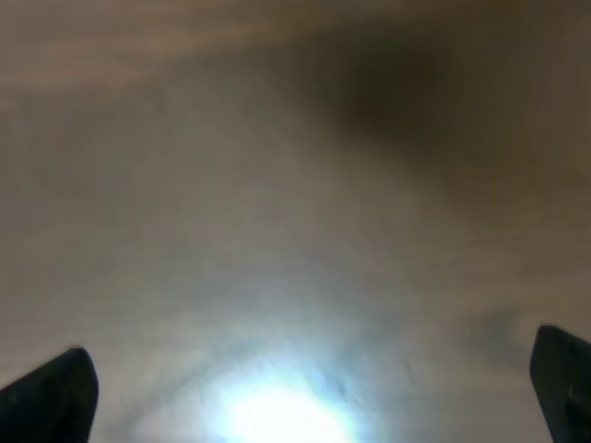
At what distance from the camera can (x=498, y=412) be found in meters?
0.245

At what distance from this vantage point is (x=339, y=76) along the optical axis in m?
0.258

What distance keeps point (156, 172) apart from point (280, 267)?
3.83 inches

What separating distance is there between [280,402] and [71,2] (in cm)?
28.6

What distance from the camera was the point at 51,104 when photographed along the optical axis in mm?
279

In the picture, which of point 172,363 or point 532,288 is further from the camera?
point 172,363

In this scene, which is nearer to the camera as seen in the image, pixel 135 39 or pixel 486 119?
pixel 486 119

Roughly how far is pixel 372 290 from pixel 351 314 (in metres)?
0.019

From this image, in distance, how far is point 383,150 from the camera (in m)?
0.255

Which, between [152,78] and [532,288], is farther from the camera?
[152,78]

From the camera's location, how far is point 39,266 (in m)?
0.278

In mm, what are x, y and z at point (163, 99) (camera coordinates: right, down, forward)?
(-82, -76, 270)

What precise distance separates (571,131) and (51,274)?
12.86 inches

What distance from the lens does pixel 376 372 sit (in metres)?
0.253

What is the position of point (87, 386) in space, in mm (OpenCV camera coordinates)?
(-44, 35, 93)

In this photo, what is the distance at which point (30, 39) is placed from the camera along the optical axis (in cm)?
28.1

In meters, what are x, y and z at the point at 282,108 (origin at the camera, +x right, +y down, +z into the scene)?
(-0.008, -0.068, 0.262)

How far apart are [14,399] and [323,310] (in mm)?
198

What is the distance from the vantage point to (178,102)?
0.269 metres

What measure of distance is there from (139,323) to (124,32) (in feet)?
0.603

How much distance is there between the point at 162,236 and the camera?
26.9 centimetres
